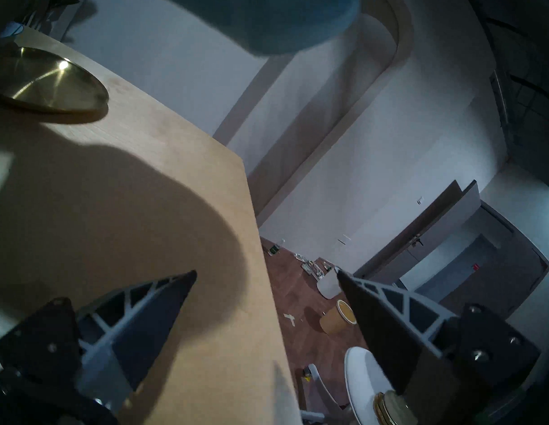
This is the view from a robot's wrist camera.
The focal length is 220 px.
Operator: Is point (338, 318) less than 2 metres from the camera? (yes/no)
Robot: yes
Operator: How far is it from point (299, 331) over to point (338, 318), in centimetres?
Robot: approximately 33.2 centimetres
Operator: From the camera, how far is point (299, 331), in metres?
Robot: approximately 1.449 metres
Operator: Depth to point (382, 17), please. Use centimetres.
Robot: approximately 143.8 centimetres
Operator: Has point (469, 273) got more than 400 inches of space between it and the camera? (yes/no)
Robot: no
